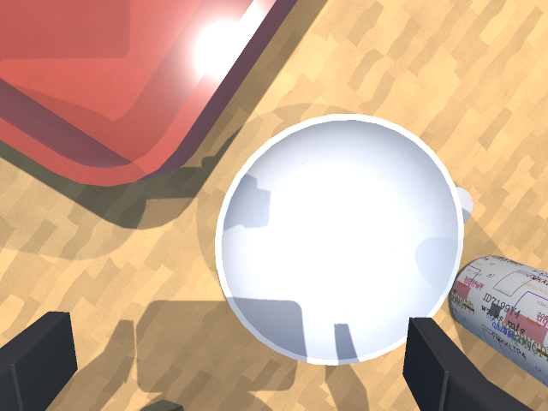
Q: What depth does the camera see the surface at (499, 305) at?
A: 18.7 centimetres
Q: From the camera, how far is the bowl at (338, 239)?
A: 21.0 centimetres
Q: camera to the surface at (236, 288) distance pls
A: 18.2 centimetres
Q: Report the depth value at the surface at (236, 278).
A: 18.5 centimetres
